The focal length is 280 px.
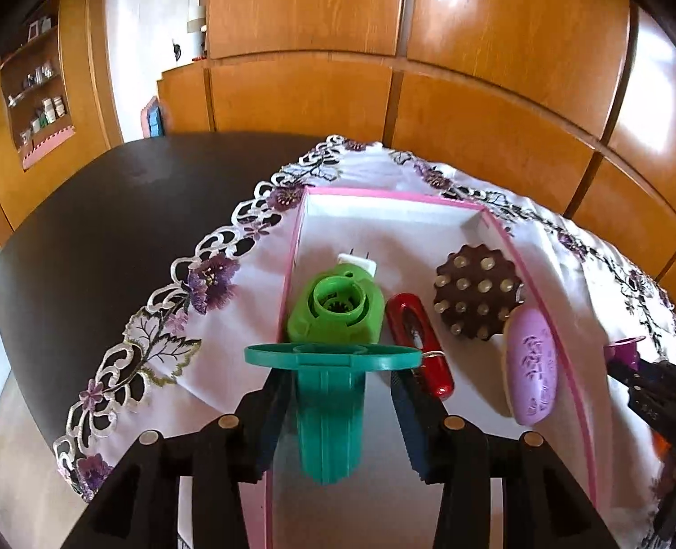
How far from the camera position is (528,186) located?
0.395 metres

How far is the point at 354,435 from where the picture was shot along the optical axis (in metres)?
0.099

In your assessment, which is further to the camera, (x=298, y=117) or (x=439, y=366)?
(x=298, y=117)

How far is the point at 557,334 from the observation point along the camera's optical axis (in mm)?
148

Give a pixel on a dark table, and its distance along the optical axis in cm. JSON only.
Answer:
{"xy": [131, 206], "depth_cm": 29.3}

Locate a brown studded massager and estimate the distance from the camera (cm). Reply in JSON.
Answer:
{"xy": [479, 292], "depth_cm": 15.6}

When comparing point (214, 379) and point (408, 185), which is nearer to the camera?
point (214, 379)

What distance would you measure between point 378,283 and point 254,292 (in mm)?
93

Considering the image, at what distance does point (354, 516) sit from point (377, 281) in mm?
159

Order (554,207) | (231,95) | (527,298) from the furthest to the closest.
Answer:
1. (231,95)
2. (554,207)
3. (527,298)

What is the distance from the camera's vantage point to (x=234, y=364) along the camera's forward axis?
0.517 feet

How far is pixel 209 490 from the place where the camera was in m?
0.045

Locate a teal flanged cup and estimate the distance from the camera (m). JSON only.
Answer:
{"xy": [331, 414], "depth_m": 0.099}

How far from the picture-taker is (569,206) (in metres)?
0.379

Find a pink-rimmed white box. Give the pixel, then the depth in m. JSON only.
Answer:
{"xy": [540, 296], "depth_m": 0.173}

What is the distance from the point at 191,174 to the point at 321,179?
20.1cm

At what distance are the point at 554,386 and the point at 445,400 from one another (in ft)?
0.246

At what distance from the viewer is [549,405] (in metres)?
0.119

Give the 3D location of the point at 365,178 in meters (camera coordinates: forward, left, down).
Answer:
(0.324, -0.034, -0.118)

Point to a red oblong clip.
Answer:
(421, 342)

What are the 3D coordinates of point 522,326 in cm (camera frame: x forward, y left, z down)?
(12.8, -10.4, 2.7)

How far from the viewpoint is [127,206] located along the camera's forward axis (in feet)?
0.967
